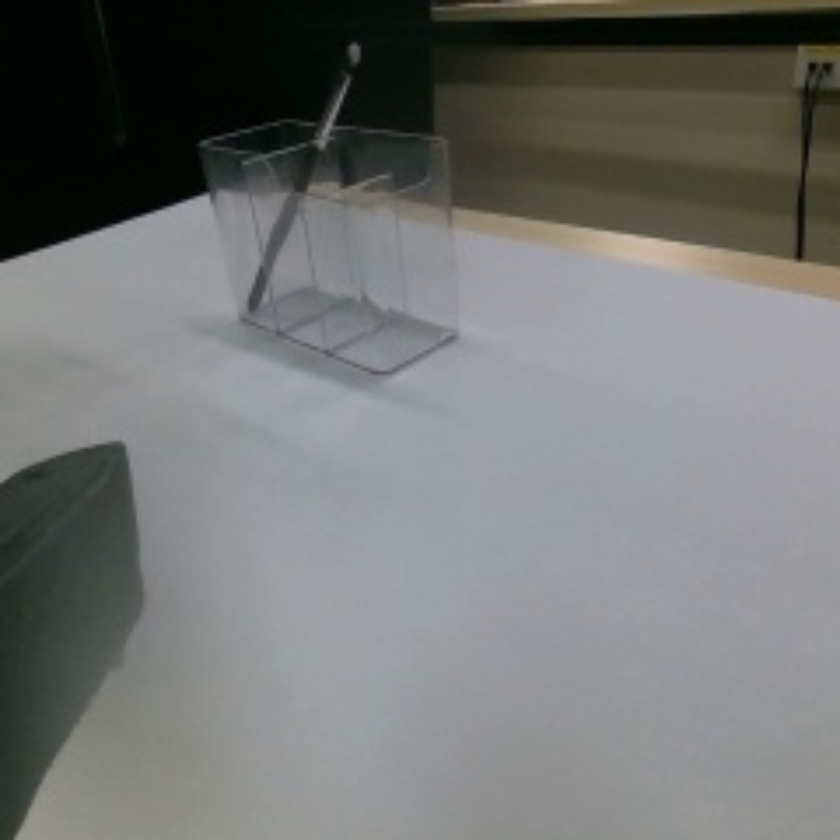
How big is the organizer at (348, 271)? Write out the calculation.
True size ≈ 11.5 cm
Opposite edges: (323, 146), (338, 359)
Size in pixels = √((338 − 323)² + (359 − 146)²) = 214 px
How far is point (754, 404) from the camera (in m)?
0.319
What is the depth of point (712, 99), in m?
1.397
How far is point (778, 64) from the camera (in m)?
1.306
